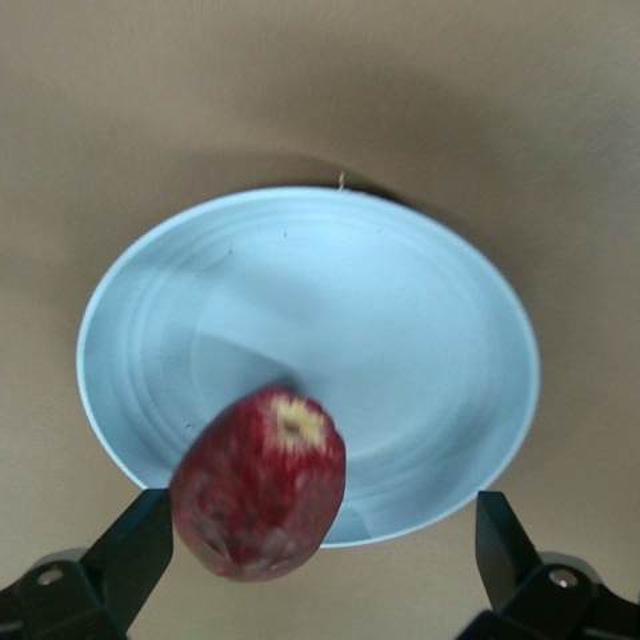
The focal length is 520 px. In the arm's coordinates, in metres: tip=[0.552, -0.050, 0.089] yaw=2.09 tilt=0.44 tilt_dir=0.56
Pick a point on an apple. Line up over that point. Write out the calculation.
Apple: pixel (260, 482)
Going straight down, the gripper lands at: (328, 356)
Gap right in the image ≈ -0.024 m
Gap up in the image ≈ -0.010 m
Image right, in the arm's axes = (cos(yaw), sin(yaw)) = (cos(2.09), sin(2.09)) = (-0.496, 0.868)
Image up, in the arm's axes = (-sin(yaw), cos(yaw)) = (-0.868, -0.496)
Move = gap right · image right + gap up · image up = -0.024 · (-0.496, 0.868) + (-0.010) · (-0.868, -0.496) = (0.021, -0.016) m
Target = tip + move = (0.552, -0.050) + (0.021, -0.016) = (0.573, -0.066) m
Distance to move = √(0.021² + (-0.016)²) = 0.026 m
Lined up to begin with (within 0.02 m)? 0.026 ≥ 0.02, so no
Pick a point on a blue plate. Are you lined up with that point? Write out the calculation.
Blue plate: pixel (459, 334)
Going straight down, the gripper lands at: (328, 356)
Gap right in the image ≈ 0.061 m
Gap up in the image ≈ 0.012 m
Image right, in the arm's axes = (cos(yaw), sin(yaw)) = (cos(2.09), sin(2.09)) = (-0.496, 0.868)
Image up, in the arm's axes = (-sin(yaw), cos(yaw)) = (-0.868, -0.496)
Move = gap right · image right + gap up · image up = 0.061 · (-0.496, 0.868) + 0.012 · (-0.868, -0.496) = (-0.041, 0.047) m
Target = tip + move = (0.552, -0.050) + (-0.041, 0.047) = (0.511, -0.003) m
Distance to move = √((-0.041)² + 0.047²) = 0.062 m
Lined up (within 0.02 m)? 0.062 ≥ 0.02, so no
